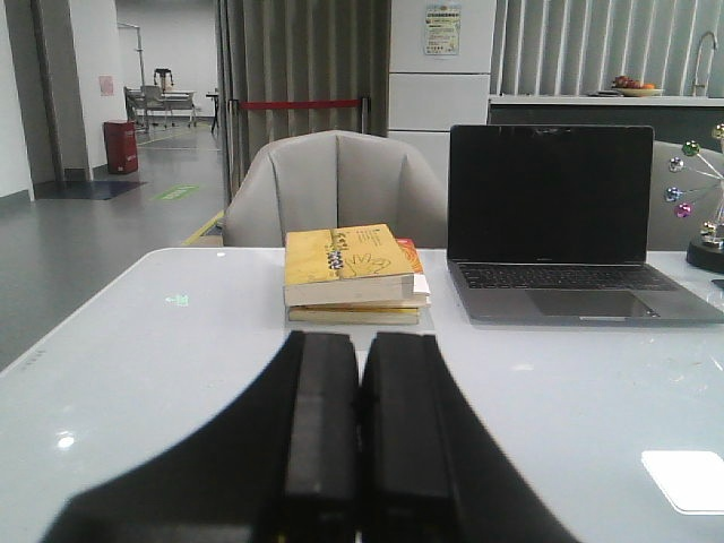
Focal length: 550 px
Comparing the point at column 474, row 437 and the point at column 663, row 276, the more distant object is the point at column 663, row 276.
The point at column 453, row 236 and the point at column 209, row 385 sit about 446 mm from each other.
In camera coordinates, the point at column 434, row 184 has a depth of 1148 mm.
Of the point at column 453, row 236 and the point at column 209, row 385, the lower depth value goes to the point at column 209, row 385.
Out of the point at column 165, row 365 and the point at column 460, row 62, the one further from the camera is the point at column 460, row 62.
In the real scene, the point at column 460, row 62 and the point at column 663, row 276 are separated by 2616 mm, point to point.
